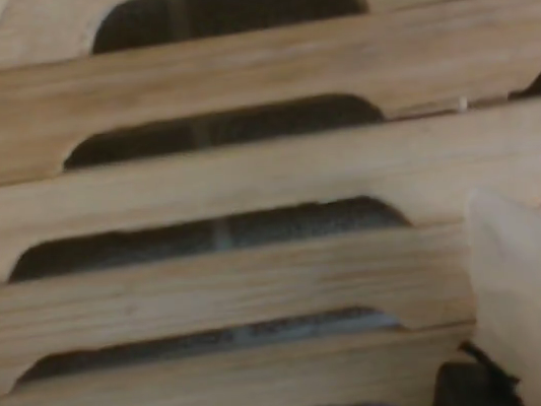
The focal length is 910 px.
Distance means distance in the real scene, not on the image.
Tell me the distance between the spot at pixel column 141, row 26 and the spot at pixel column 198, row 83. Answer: approx. 1.1cm
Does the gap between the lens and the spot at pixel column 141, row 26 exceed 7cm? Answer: yes
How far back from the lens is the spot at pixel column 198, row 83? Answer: approx. 11.4cm
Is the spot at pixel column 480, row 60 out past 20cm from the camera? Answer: no
